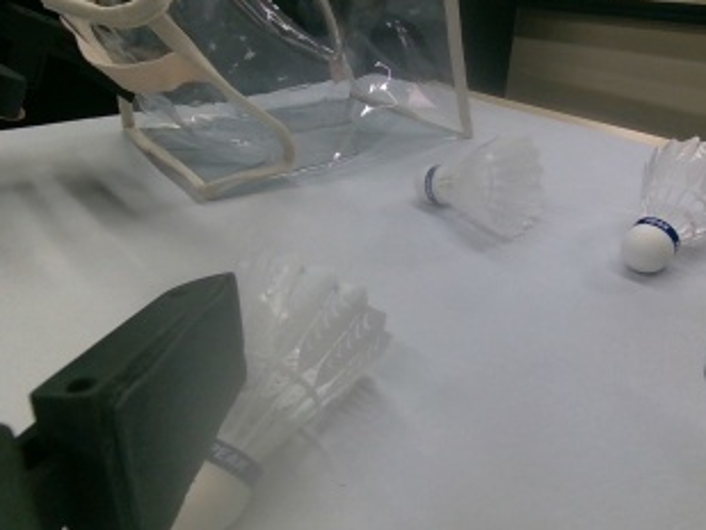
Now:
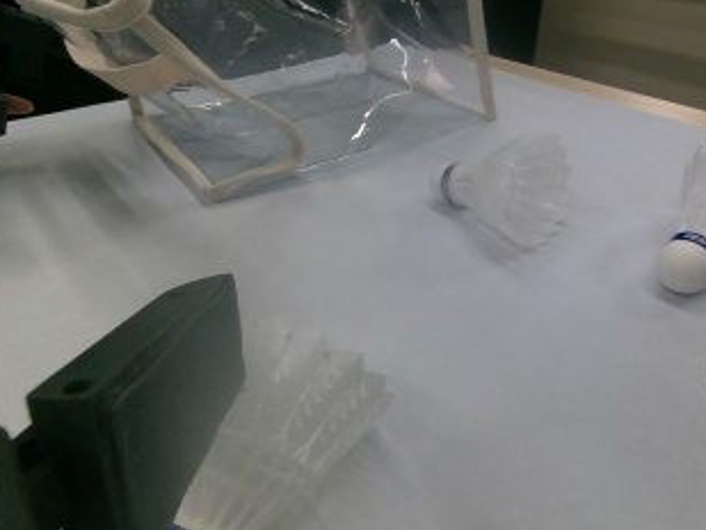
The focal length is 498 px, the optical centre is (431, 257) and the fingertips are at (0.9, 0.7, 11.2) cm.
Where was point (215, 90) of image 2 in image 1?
[220, 91]
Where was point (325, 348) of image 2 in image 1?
[334, 281]
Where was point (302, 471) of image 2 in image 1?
[311, 393]
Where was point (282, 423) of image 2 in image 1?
[295, 343]
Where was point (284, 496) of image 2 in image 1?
[294, 415]
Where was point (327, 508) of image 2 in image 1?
[329, 440]
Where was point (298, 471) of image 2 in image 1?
[307, 392]
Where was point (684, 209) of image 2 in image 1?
[644, 200]
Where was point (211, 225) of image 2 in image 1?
[206, 219]
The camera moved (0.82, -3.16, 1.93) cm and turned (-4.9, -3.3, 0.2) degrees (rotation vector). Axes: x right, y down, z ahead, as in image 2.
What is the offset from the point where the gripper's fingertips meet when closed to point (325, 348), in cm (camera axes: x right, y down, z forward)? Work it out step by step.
In image 1: (334, 281)
Lens distortion: small
Corrected for the turn = (334, 281) rotated by (4.9, 3.3, -0.2) degrees = (364, 239)
Shift in y = 239 - 348 = -109 px
Pixels from centre = 239 - 257 = -18 px
Depth = (focal length × move down - pixels from centre × move ahead) / shift = (498 × (-3.16) - (-18) × 1.93) / (-109) = (-1573.68 - (-34.74)) / (-109) = -1538.94 / (-109) = 14.1 cm
Right of the camera = (x - centre x) × depth / focal length = (325 - 431) × 14.1 / 498 = -3.0 cm
Down from the camera = (y - centre y) × depth / focal length = (348 - 257) × 14.1 / 498 = 2.6 cm
From the fingertips = (right, down, depth) - fingertips = (-3.0, 2.6, 14.1) - (0.9, 0.7, 11.2) = (-3.9, 1.9, 2.9) cm
Would closing now pinch that exact spot? no
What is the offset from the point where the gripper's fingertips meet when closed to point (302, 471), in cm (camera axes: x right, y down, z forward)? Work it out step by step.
In image 1: (311, 393)
Lens distortion: small
Corrected for the turn = (311, 393) rotated by (4.9, 3.3, -0.2) degrees = (343, 347)
Shift in y = 347 - 471 = -124 px
Pixels from centre = 347 - 257 = 90 px
Depth = (focal length × move down - pixels from centre × move ahead) / shift = (498 × (-3.16) - 90 × 1.93) / (-124) = (-1573.68 - 173.7) / (-124) = -1747.38 / (-124) = 14.1 cm
Right of the camera = (x - centre x) × depth / focal length = (302 - 431) × 14.1 / 498 = -3.7 cm
Down from the camera = (y - centre y) × depth / focal length = (471 - 257) × 14.1 / 498 = 6.1 cm
From the fingertips = (right, down, depth) - fingertips = (-3.7, 6.1, 14.1) - (0.9, 0.7, 11.2) = (-4.6, 5.4, 2.9) cm
Would closing now pinch that exact spot? no
